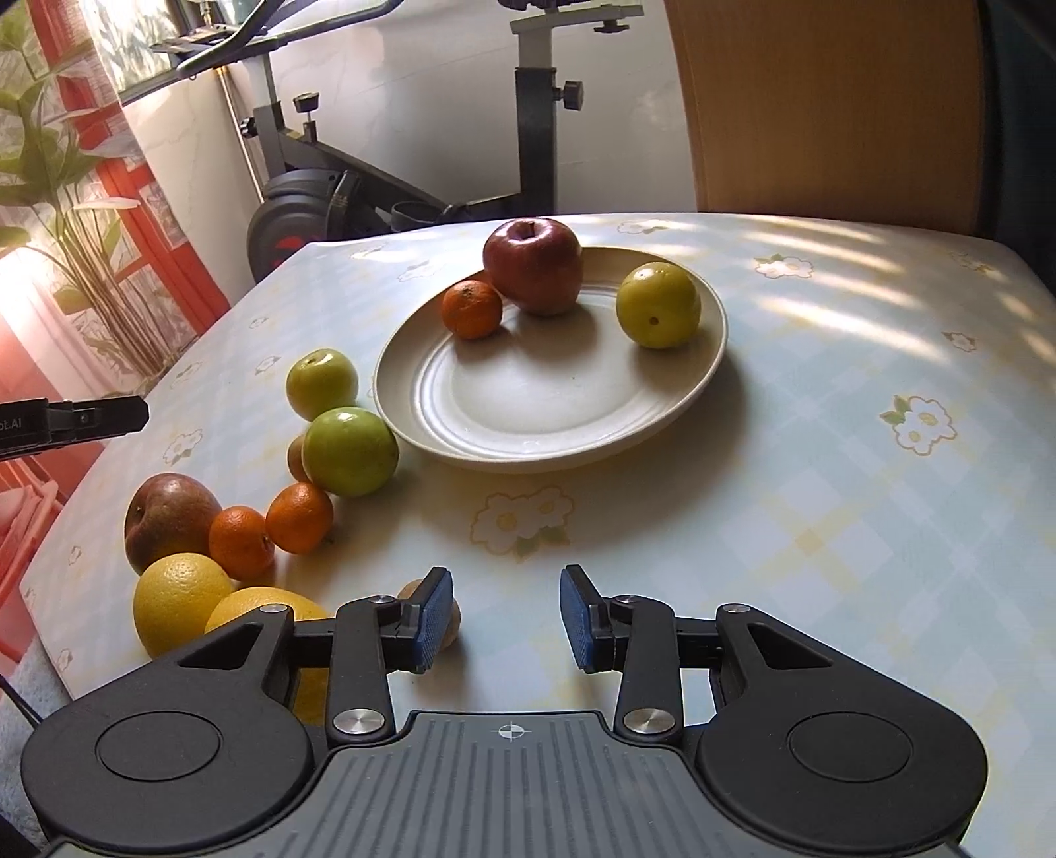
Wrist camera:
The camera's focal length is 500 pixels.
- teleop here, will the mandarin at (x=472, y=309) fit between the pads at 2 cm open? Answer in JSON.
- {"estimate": false}
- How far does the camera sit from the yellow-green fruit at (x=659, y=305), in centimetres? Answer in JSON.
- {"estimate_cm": 23.1}
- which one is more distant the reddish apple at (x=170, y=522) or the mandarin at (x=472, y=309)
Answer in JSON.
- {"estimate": "mandarin"}
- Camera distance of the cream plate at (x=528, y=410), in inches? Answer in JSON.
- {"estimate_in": 10.0}
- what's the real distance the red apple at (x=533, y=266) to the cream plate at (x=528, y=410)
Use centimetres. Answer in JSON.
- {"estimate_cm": 8.7}
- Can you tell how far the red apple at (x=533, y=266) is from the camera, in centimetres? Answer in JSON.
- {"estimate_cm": 26.9}
